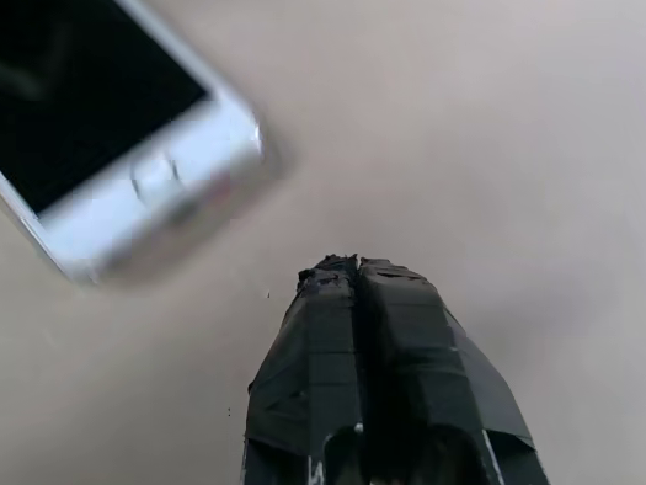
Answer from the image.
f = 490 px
Q: The surface at (272, 175): less than 7 inches from camera?
[A] No
[B] Yes
A: [B] Yes
Q: Any idea how far the surface at (94, 145) is from the surface at (70, 304)?
[A] 1.5 inches
[B] 2.5 inches
[C] 4.2 inches
A: [A] 1.5 inches
Q: The surface at (190, 80) is how far from the camera?
[A] 3.2 inches
[B] 4.9 inches
A: [B] 4.9 inches
Q: Distance of the surface at (181, 303) from the lens?
[A] 6.9 inches
[B] 10.8 inches
[C] 4.4 inches
A: [C] 4.4 inches
Q: delta depth the surface at (70, 304) vs the surface at (257, 451)?
[A] 3.1 inches
[B] 4.6 inches
[C] 2.1 inches
[D] 6.7 inches
A: [C] 2.1 inches
